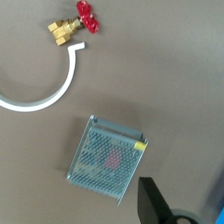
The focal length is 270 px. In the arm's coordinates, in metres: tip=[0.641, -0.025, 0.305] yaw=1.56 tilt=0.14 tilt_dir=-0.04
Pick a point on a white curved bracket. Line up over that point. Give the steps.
White curved bracket: at (26, 107)
Where the gripper would land: (69, 85)
Offset right in the picture ≈ -0.071 m
Offset up in the picture ≈ -0.032 m
Picture right, in the arm's axes = (cos(yaw), sin(yaw)) = (cos(1.56), sin(1.56)) = (0.011, 1.000)
Picture up, in the arm's axes = (-sin(yaw), cos(yaw)) = (-1.000, 0.011)
Move = offset right × picture right + offset up × picture up = -0.071 × (0.011, 1.000) + (-0.032) × (-1.000, 0.011) = (0.031, -0.071) m
Goal = tip + move = (0.641, -0.025) + (0.031, -0.071) = (0.672, -0.096) m
Distance to move = √(0.031² + (-0.071)²) = 0.077 m
Lined up before the move (within 0.02 m)? 0.077 ≥ 0.02, so no
